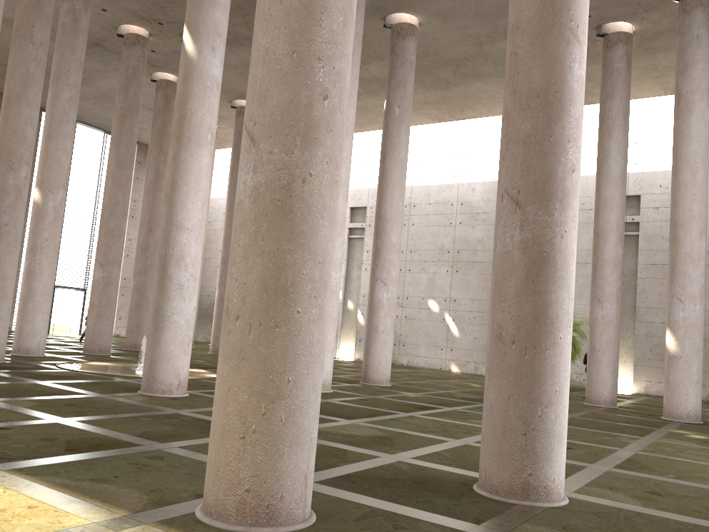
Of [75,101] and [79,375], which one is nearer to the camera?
[79,375]

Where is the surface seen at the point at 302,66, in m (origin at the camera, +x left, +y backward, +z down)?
(0.38, -4.67, -1.47)

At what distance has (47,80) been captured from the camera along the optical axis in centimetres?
2602

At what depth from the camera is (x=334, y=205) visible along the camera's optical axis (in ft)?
15.8

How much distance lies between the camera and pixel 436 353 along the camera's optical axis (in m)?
27.3

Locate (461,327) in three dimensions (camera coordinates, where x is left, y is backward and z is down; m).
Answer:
(-4.55, -26.85, 2.61)

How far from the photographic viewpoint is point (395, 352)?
2844cm

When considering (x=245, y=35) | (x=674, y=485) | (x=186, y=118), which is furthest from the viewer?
(x=245, y=35)

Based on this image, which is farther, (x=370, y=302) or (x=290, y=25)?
(x=370, y=302)

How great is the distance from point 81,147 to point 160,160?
33.6 ft

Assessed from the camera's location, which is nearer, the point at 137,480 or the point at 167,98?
the point at 137,480

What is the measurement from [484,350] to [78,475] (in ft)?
73.0

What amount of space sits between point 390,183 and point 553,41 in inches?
456

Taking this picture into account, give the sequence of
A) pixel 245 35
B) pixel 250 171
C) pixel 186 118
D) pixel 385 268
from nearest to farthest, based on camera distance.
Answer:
pixel 250 171, pixel 186 118, pixel 385 268, pixel 245 35

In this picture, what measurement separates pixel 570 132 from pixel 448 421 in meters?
6.25

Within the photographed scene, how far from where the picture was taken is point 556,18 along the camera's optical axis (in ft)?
20.2

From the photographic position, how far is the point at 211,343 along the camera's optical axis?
2553 cm

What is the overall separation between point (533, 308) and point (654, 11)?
1450 centimetres

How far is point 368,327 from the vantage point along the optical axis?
57.2ft

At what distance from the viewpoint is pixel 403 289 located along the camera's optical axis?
94.0ft

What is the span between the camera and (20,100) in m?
14.8

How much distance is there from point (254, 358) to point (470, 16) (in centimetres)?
1597

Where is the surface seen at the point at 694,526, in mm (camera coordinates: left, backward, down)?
(-2918, -5426, 2238)
